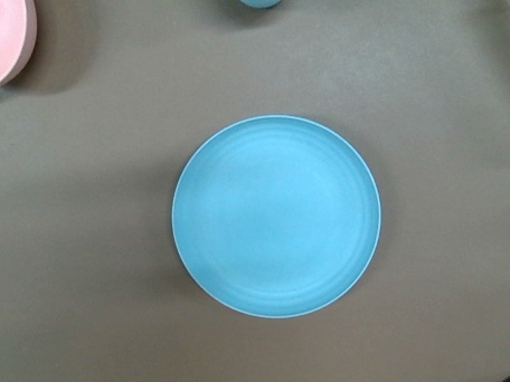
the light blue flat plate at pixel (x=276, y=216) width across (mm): 206
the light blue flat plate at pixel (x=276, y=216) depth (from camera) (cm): 43.4
